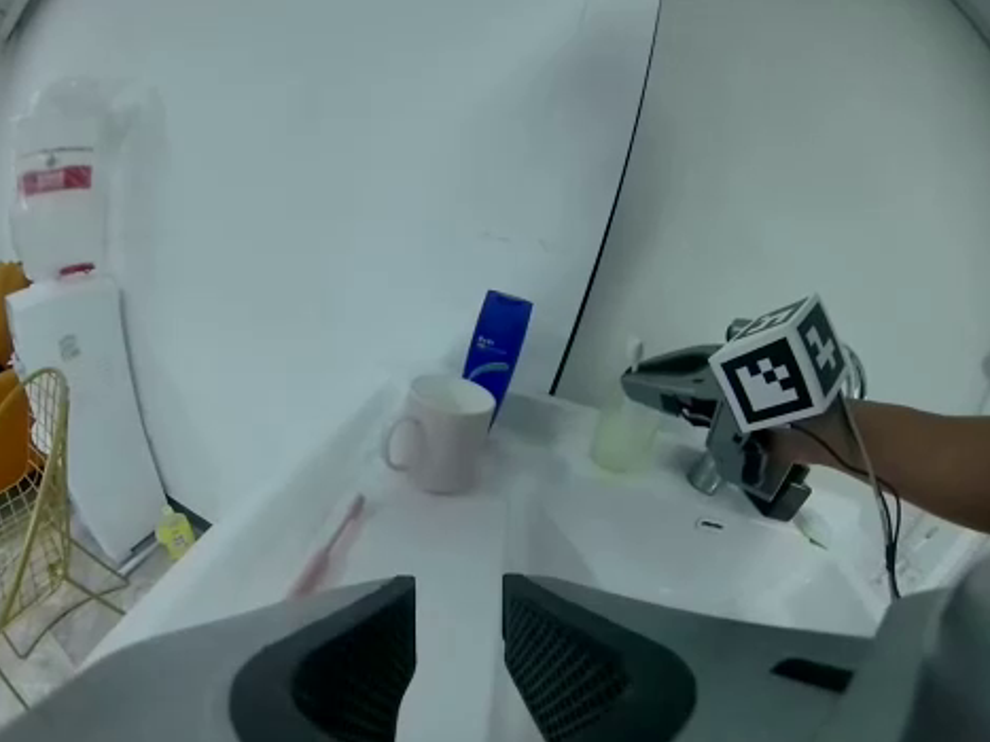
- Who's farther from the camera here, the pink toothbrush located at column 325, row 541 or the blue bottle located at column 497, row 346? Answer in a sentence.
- Out of the pink toothbrush located at column 325, row 541 and the blue bottle located at column 497, row 346, the one further from the camera is the blue bottle.
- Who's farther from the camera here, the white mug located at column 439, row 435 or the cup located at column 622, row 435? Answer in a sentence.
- Out of the white mug located at column 439, row 435 and the cup located at column 622, row 435, the one further from the camera is the cup.
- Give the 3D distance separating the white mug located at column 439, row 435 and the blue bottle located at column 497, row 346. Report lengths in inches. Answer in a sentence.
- The Euclidean distance from the white mug located at column 439, row 435 to the blue bottle located at column 497, row 346 measures 5.1 inches.
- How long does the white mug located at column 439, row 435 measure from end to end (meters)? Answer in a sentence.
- The length of the white mug located at column 439, row 435 is about 0.120 meters.
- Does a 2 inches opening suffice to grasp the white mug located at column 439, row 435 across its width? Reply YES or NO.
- NO
